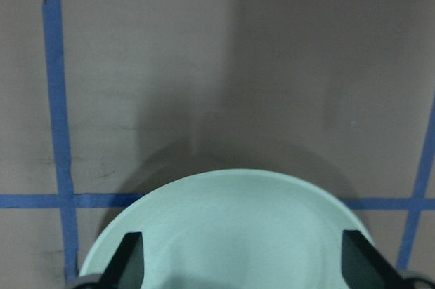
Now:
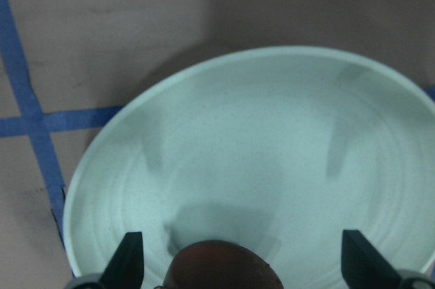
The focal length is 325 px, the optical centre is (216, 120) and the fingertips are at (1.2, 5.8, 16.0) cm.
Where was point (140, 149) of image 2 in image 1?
[142, 227]
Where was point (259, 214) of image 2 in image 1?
[228, 287]
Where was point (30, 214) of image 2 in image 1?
[46, 271]
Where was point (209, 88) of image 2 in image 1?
[197, 188]
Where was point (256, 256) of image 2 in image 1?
out of view
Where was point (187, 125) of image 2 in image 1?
[178, 212]
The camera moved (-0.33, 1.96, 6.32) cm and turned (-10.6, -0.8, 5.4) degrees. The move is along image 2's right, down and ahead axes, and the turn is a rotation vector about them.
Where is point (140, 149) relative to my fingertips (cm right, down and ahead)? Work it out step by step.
Match in image 1: (142, 227)
Lens distortion: small
Without the rotation = (142, 227) rotated by (10.6, 0.8, -5.4) degrees = (157, 169)
Parallax in y = 169 - 149 = 20 px
Pixels from centre = 169 - 120 = 49 px
Depth = (focal length * move down - pixels from centre * move ahead) / parallax = (325 * 1.96 - 49 * 6.32) / 20 = (637 - 309.68) / 20 = 327.32 / 20 = 16.4 cm
Right of the camera = (x - centre x) * depth / focal length = (140 - 216) * 16.4 / 325 = -3.8 cm
Down from the camera = (y - centre y) * depth / focal length = (149 - 120) * 16.4 / 325 = 1.5 cm
Offset = (right, down, depth) - fingertips = (-3.8, 1.5, 16.4) - (1.2, 5.8, 16.0) = (-5.0, -4.3, 0.4) cm
If I closed now, would that point be between the fingertips? no
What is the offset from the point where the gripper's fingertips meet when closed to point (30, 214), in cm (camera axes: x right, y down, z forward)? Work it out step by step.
Match in image 1: (46, 271)
Lens distortion: small
Without the rotation = (46, 271) rotated by (10.6, 0.8, -5.4) degrees = (74, 216)
Parallax in x = 74 - 30 = 44 px
Pixels from centre = 74 - 216 = -142 px
Depth = (focal length * move right - pixels from centre * move ahead) / parallax = (325 * (-0.33) - (-142) * 6.32) / 44 = (-107.25 - (-897.44)) / 44 = 790.19 / 44 = 18.0 cm
Right of the camera = (x - centre x) * depth / focal length = (30 - 216) * 18.0 / 325 = -10.3 cm
Down from the camera = (y - centre y) * depth / focal length = (214 - 120) * 18.0 / 325 = 5.2 cm
Offset = (right, down, depth) - fingertips = (-10.3, 5.2, 18.0) - (1.2, 5.8, 16.0) = (-11.5, -0.6, 2.0) cm
If I closed now, would that point be between the fingertips? no
